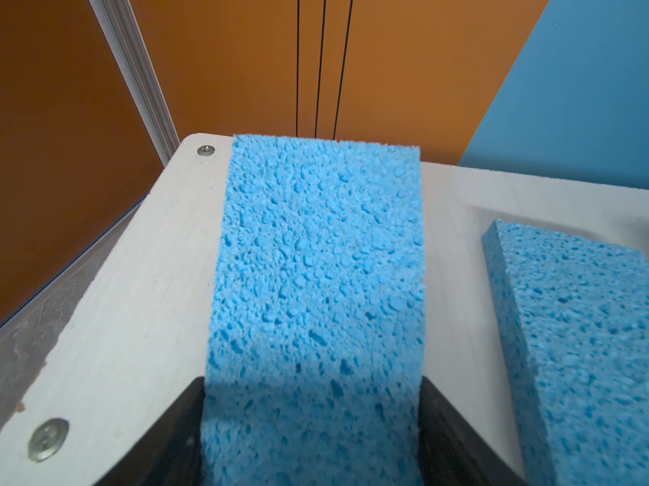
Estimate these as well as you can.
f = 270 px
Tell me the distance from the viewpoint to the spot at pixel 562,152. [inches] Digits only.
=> 14.2
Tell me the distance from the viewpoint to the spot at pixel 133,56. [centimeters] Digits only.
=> 49.5
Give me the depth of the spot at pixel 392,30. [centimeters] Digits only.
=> 33.7
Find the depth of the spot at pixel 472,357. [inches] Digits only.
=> 5.1
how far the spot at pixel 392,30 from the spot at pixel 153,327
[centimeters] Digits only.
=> 39.1
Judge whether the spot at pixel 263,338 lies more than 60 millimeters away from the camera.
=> yes
